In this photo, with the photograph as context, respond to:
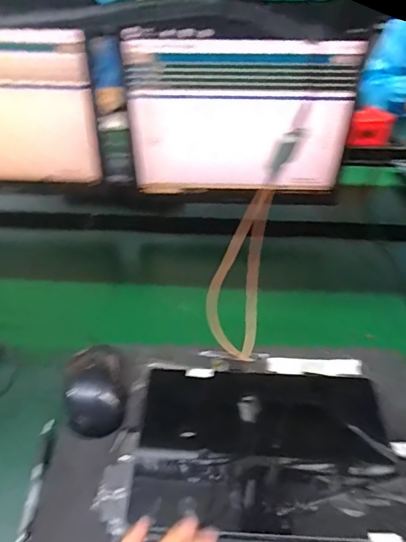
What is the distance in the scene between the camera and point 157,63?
63.8cm

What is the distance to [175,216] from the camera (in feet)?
2.87

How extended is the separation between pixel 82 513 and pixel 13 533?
69mm

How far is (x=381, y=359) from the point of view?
51.6 cm

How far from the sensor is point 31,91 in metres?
0.67

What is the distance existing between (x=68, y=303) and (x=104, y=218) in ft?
0.76

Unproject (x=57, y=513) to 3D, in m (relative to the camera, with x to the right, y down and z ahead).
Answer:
(-0.133, 0.221, 0.389)

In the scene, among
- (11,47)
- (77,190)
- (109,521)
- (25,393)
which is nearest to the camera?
(109,521)

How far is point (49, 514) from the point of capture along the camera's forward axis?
0.39 m

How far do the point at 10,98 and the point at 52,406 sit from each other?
494mm

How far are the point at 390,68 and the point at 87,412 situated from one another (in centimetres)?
133.9

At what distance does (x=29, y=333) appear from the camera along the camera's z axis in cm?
61.9

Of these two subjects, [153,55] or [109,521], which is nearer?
[109,521]

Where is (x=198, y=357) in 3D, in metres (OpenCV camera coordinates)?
(-0.006, 0.106, 0.525)

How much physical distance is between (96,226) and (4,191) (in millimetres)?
180

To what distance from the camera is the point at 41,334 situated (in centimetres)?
62.6

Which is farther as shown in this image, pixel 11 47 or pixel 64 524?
pixel 11 47

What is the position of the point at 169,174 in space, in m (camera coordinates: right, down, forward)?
(-0.058, -0.170, 0.751)

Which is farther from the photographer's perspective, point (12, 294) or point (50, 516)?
point (12, 294)

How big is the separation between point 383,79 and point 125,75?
929 mm

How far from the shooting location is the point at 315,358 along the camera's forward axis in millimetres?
513

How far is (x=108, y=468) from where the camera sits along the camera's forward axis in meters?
0.41

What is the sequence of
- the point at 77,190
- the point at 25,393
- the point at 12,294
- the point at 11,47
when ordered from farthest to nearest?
the point at 77,190 → the point at 11,47 → the point at 12,294 → the point at 25,393
